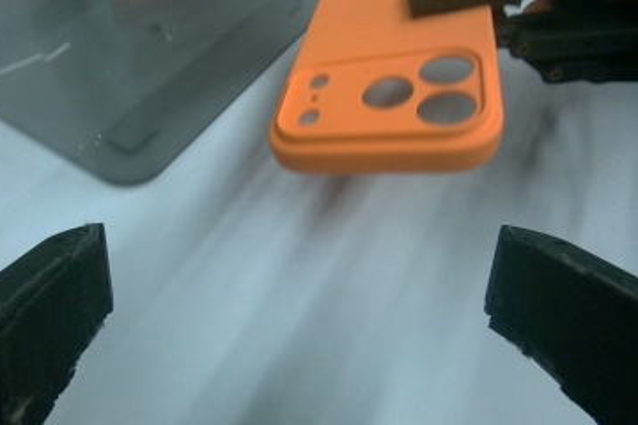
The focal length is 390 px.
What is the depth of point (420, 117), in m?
0.118
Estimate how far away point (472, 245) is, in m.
0.187
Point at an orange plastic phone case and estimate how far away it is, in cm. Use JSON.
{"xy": [390, 108], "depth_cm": 12.2}
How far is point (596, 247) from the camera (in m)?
0.192
